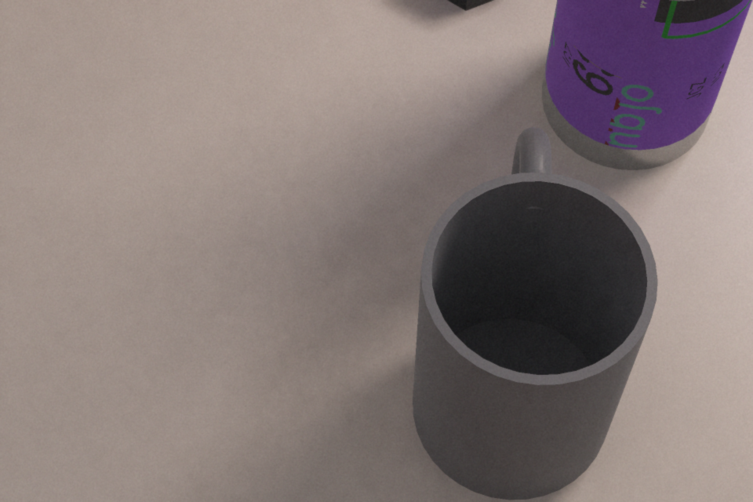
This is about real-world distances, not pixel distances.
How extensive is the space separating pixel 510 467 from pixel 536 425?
0.126 feet

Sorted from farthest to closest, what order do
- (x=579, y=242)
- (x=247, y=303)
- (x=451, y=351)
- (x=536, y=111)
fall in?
(x=536, y=111), (x=247, y=303), (x=579, y=242), (x=451, y=351)

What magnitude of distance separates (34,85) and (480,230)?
208 millimetres

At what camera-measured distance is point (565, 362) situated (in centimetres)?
55.1

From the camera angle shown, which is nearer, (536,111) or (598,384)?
(598,384)

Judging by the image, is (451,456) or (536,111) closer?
(451,456)

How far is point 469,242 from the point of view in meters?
0.493

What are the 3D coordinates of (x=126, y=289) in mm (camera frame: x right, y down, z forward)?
(-90, 14, 567)

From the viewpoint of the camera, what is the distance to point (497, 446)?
0.489 metres

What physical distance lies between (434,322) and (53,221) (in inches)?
7.48

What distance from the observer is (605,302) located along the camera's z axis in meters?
0.508

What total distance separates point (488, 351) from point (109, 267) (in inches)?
5.50

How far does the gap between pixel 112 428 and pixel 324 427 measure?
0.073 metres

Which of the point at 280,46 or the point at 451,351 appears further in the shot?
the point at 280,46

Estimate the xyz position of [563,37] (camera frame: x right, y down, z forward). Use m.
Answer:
(0.065, -0.074, 0.551)

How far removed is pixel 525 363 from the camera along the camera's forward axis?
1.806 ft

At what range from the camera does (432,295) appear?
17.83 inches

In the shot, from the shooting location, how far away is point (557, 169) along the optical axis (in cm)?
59.0

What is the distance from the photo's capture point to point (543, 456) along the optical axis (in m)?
0.495

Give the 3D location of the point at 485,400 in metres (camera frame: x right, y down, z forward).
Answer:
(0.032, 0.044, 0.461)

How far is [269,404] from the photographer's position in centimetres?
54.7

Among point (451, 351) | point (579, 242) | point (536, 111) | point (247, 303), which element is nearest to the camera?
point (451, 351)

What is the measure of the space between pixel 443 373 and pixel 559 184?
0.216 ft
